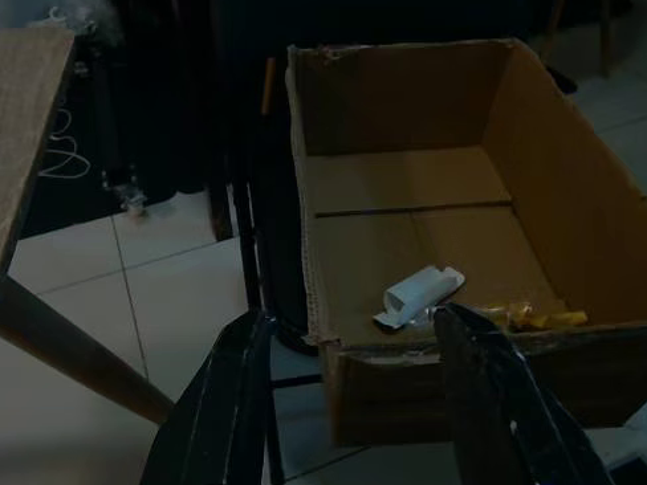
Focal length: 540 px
1. Say the depth of pixel x=503, y=432. Tell me briefly.
Depth: 77 millimeters.
2. Please tell me whether pixel x=542, y=247 or pixel x=298, y=123 is farther from the camera. Tell me briefly.
I'd go with pixel x=542, y=247.
3. How much larger is the depth of pixel x=473, y=134 than that of pixel x=580, y=157? Tell me briefly.
Approximately 230 millimeters.
4. Does pixel x=334, y=350 lie farther from the camera than pixel x=641, y=202? Reply YES or NO.
NO
